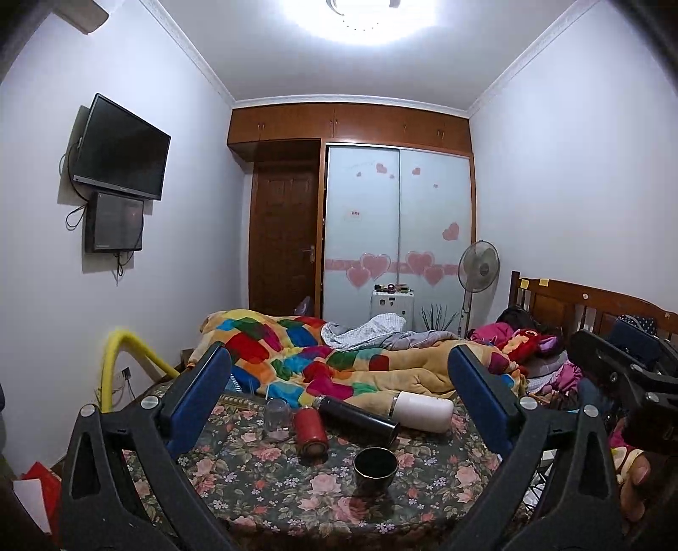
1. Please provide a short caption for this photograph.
Bottles and a cup in a cluttered bedroom
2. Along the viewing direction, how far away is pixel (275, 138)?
It's about 2.28 metres away.
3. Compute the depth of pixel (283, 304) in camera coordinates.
Its depth is about 3.05 metres.
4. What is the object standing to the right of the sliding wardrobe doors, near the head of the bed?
It is a standing electric fan.
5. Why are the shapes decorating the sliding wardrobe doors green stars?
The shapes on the sliding doors are in fact pink hearts, not green stars.
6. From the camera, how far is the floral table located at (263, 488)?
I'd say 0.33 metres.
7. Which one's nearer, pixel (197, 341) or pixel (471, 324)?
Pixel (197, 341) sits closer.
